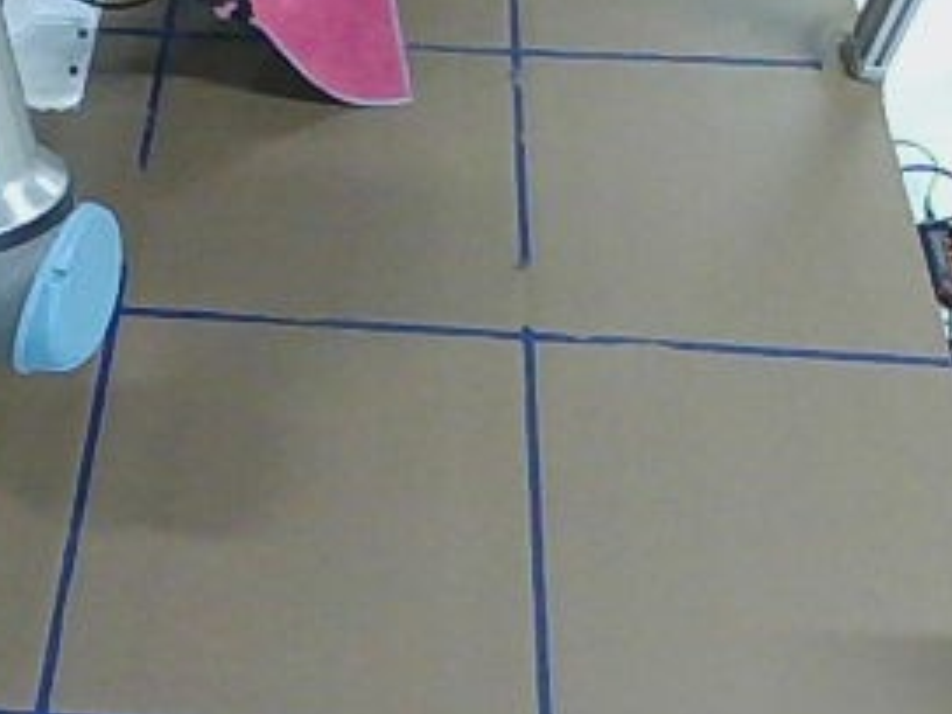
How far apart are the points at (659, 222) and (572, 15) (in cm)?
31.6
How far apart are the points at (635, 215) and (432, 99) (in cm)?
25.8
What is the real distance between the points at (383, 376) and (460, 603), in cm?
23.3
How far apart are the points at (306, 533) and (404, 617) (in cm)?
11.2
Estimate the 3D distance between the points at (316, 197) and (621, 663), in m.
0.558
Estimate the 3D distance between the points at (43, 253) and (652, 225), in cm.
71.9
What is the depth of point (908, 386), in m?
1.200
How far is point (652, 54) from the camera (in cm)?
146.5
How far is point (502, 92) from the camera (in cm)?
141.8
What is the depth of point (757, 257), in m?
1.294
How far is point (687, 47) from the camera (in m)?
1.469
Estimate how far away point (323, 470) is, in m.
1.152
